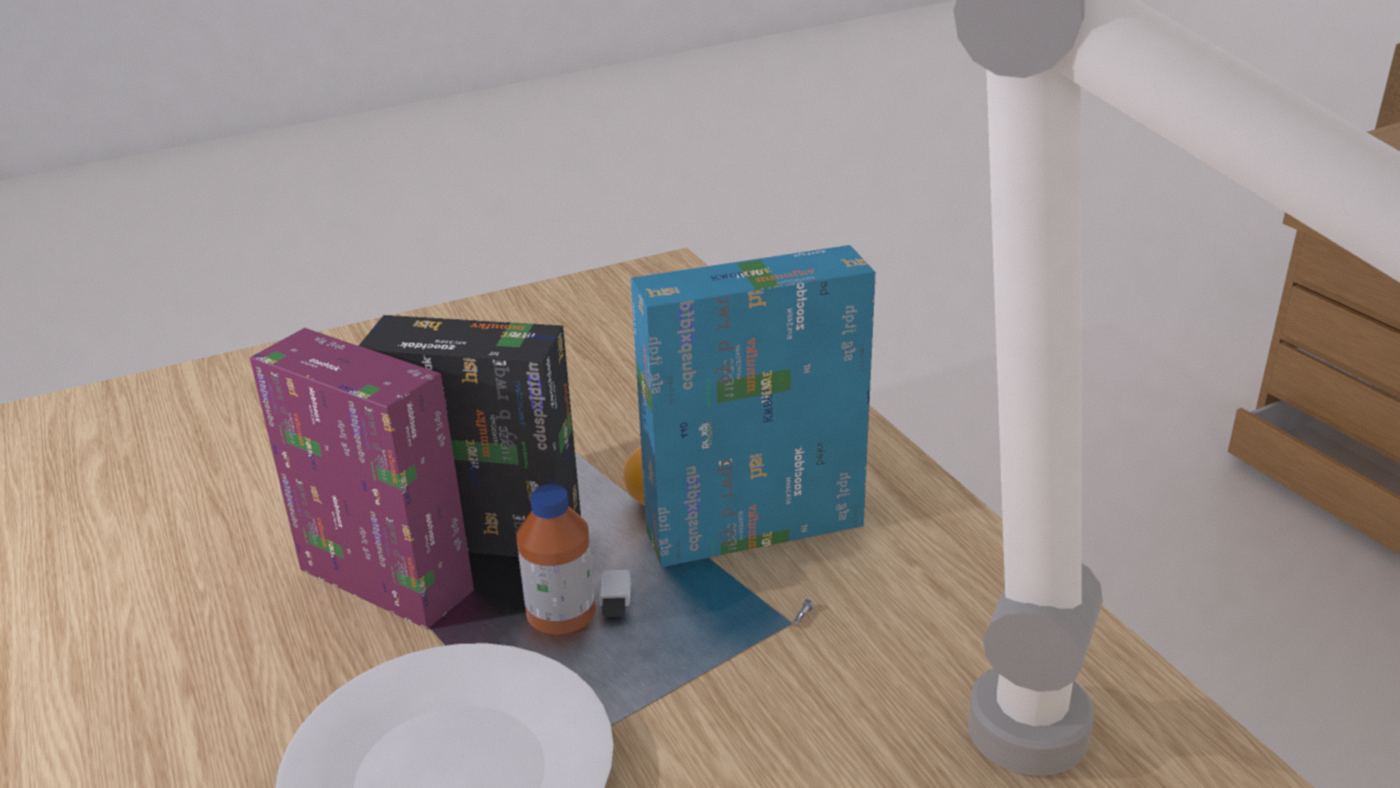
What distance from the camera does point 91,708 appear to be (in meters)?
1.040

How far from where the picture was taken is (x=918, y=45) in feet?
15.631

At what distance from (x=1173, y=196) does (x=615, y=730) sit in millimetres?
2947

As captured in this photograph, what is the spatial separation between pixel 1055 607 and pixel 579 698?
36.9cm

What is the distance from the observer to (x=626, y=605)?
3.694 feet

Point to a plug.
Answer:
(614, 592)

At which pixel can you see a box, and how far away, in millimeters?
(753,400), 1108 millimeters

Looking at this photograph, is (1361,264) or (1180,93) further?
(1361,264)

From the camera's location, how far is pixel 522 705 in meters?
1.017

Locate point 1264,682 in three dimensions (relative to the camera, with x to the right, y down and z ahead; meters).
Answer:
(0.843, 0.431, 1.929)

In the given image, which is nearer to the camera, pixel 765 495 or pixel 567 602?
pixel 567 602

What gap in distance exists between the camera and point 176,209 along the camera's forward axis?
3.619m

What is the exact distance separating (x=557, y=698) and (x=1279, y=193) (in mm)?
638

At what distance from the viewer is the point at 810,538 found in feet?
3.949

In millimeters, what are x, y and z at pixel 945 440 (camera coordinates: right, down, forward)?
(477, 90, 2511)

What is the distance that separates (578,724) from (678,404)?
0.899 feet

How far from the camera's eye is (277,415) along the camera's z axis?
1083 mm

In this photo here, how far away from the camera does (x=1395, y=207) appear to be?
628mm

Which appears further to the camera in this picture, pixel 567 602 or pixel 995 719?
pixel 567 602
